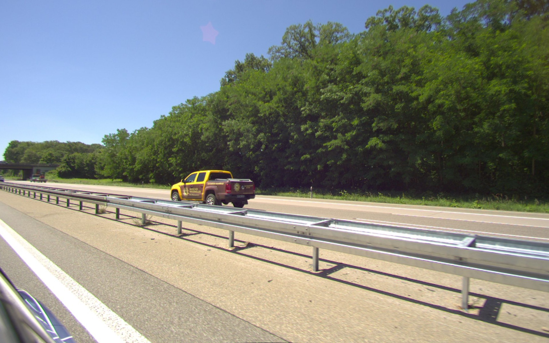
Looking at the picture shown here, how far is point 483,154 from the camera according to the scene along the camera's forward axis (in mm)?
22331

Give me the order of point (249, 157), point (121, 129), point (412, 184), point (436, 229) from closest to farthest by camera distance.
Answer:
point (436, 229) → point (412, 184) → point (249, 157) → point (121, 129)

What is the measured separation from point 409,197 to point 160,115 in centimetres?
4521

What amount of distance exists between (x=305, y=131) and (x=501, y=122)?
15.9m

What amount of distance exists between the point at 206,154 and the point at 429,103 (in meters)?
29.4

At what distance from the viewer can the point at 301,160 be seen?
32.6m

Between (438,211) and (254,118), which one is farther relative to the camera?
(254,118)

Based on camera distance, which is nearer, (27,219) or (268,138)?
(27,219)

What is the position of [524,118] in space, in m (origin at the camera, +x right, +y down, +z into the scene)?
(17.16, -3.40, 19.25)

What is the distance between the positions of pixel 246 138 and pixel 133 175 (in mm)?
43161

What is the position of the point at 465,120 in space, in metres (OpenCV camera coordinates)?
(15.20, -3.81, 22.24)

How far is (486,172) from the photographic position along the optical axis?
2471cm

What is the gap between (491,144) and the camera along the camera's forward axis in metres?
22.6

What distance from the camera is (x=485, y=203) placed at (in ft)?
64.3

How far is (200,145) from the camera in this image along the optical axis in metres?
42.9

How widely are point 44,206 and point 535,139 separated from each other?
35.0 metres

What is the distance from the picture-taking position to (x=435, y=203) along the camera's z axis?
21.2m

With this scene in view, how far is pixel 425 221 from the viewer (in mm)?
10665

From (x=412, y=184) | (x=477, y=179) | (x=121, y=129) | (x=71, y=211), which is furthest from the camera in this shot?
(x=121, y=129)

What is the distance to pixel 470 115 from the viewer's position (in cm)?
2594

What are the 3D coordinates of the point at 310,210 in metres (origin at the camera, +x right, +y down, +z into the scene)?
(1.98, 1.90, 14.03)

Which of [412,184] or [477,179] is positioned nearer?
[477,179]

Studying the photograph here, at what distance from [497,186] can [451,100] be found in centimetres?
813
